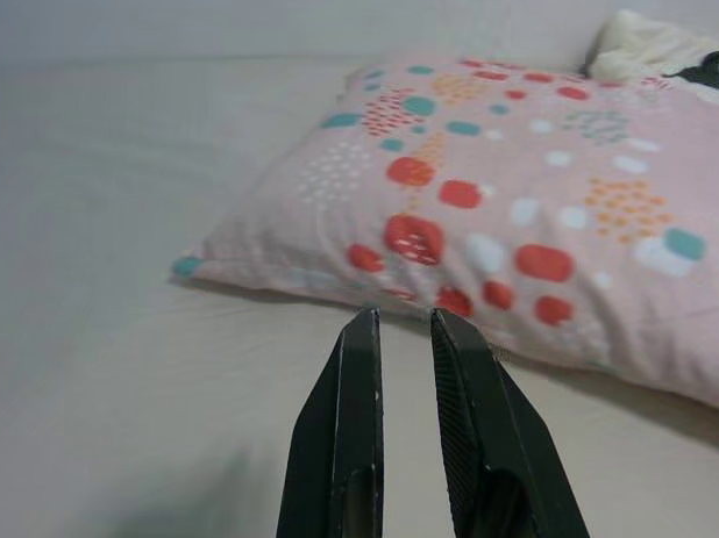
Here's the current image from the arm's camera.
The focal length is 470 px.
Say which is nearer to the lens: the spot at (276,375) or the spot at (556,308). That's the spot at (556,308).
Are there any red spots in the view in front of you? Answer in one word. Yes
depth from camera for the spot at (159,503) The camera is 33.8 cm from the spot at (159,503).
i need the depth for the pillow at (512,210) 34.0 cm.
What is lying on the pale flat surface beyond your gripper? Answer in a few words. A pink patterned pillow
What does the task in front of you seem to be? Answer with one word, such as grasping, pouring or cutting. Grasping
